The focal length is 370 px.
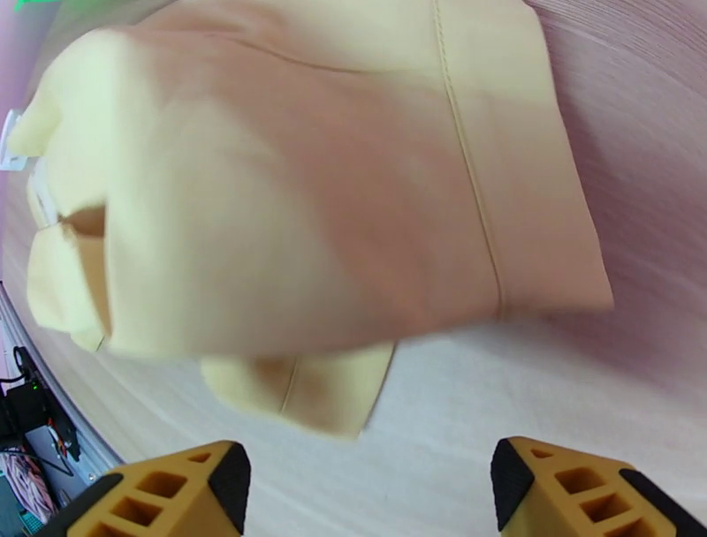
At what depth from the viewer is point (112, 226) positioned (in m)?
0.08

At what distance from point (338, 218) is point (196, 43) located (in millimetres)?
70

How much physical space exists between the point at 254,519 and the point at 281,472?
61 millimetres

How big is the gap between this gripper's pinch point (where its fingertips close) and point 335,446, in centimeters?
8.3

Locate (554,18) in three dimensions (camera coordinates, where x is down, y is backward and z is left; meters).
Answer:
(-0.108, -0.107, -0.078)

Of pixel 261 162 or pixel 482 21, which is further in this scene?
pixel 482 21

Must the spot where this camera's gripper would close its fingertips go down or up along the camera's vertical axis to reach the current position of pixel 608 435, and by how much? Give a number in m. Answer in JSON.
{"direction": "down", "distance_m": 0.018}

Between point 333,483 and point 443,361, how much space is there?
0.297ft

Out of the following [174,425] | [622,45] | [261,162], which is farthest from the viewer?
[174,425]

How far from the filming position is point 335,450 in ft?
0.54

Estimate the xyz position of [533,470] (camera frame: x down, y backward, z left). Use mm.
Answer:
(43, -69, -38)

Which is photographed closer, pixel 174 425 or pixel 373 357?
pixel 373 357

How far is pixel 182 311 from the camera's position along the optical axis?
77mm

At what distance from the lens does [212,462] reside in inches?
2.92

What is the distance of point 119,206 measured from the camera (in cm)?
7.5

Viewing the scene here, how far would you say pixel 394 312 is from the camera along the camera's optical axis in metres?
0.08

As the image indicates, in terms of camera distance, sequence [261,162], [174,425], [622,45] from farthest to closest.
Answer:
[174,425] → [622,45] → [261,162]

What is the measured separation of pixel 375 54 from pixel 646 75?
11.3cm

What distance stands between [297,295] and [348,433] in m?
0.11

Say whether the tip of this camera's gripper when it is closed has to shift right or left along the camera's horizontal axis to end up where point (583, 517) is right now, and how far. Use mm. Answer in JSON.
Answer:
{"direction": "right", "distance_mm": 39}

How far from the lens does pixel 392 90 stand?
10.6cm

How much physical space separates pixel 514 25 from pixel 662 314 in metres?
0.13

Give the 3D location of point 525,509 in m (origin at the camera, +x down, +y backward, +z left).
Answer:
(0.053, -0.067, -0.037)

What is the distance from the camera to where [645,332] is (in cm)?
11.3

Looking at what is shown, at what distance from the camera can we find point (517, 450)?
0.08 meters

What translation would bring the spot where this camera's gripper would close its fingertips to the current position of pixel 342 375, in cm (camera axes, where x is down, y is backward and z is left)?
(-0.7, -6.7, 1.2)
